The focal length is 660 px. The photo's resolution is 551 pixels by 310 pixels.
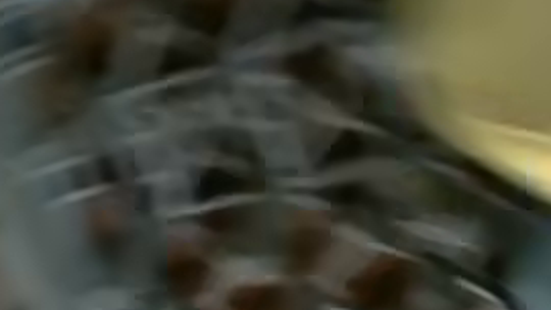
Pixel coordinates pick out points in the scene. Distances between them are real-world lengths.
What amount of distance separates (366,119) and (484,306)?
9.1 cm

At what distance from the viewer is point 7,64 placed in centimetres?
27.1

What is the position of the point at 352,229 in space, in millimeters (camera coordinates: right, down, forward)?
(29, 31, 282)

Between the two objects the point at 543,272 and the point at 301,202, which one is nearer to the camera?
the point at 543,272

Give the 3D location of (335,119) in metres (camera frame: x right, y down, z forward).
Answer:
(0.021, -0.014, 0.266)

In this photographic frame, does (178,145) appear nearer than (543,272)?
No

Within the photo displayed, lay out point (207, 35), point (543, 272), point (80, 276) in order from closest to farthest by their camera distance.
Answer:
point (543, 272), point (207, 35), point (80, 276)

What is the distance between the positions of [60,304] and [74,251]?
32 mm

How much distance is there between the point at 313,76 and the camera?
10.29 inches

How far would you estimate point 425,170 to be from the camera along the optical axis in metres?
0.269

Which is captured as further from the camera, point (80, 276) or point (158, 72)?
point (80, 276)

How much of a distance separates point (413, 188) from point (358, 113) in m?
0.037

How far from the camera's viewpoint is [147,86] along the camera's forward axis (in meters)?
0.269

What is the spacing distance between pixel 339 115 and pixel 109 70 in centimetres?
9.4

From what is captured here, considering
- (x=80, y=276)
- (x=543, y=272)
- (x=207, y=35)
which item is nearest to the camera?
(x=543, y=272)

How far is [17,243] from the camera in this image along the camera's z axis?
0.298 meters

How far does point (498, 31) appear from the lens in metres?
0.162

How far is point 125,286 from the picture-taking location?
0.302 m

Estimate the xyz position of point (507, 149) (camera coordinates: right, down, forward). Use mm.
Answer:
(50, -1, 163)

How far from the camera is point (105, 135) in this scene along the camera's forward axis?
277 millimetres

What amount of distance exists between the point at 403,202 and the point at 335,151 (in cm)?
3.3

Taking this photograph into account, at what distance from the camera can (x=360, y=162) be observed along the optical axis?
27.2cm

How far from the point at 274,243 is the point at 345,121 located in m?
0.061
